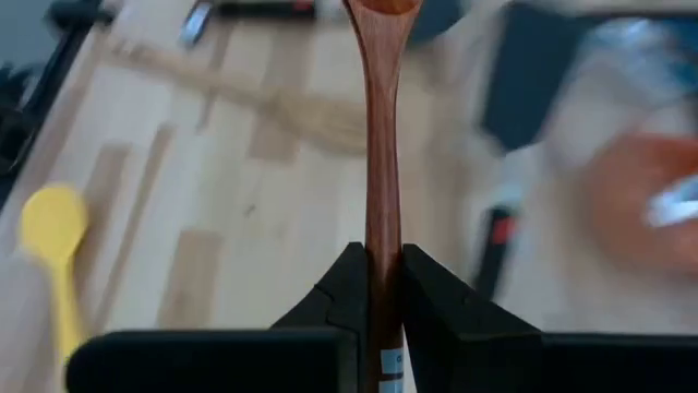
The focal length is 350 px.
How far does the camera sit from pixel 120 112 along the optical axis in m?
0.339

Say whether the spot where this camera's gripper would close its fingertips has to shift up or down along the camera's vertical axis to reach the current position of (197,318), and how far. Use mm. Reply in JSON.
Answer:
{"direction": "down", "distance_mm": 77}

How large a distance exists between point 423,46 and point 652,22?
26.4 cm

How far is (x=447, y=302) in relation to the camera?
0.222 ft

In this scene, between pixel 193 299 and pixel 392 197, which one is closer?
pixel 392 197

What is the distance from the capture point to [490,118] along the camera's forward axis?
31.0 centimetres

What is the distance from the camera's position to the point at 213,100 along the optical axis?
0.358 m

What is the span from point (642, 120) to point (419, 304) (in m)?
0.511

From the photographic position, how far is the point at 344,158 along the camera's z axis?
0.355 metres

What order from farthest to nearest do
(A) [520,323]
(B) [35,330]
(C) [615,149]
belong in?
(C) [615,149] → (B) [35,330] → (A) [520,323]

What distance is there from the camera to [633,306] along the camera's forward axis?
0.339 metres

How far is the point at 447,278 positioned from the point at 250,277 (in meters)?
0.249

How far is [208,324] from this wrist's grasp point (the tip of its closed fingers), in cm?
22.6

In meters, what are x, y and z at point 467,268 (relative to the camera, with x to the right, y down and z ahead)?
(0.110, 0.065, 0.330)

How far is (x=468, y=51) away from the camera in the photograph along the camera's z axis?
437 millimetres

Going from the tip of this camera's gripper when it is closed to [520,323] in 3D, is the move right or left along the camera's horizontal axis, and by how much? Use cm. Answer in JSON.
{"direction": "right", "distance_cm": 1.9}

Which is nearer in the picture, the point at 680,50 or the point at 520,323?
the point at 520,323

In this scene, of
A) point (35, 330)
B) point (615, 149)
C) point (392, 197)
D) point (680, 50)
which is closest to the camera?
point (392, 197)

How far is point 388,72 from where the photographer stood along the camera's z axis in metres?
0.107

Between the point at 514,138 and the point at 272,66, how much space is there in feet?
0.842

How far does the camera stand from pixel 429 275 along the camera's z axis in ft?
0.264

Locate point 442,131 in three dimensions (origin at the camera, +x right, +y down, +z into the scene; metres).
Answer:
(0.101, -0.072, 0.386)

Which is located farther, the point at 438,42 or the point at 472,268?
the point at 438,42

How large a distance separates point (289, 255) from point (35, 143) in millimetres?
248

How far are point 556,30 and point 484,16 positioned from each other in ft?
0.682

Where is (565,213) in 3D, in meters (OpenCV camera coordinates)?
(0.225, 0.016, 0.368)

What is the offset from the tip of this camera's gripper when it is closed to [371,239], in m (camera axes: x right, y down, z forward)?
(-0.005, -0.007, -0.011)
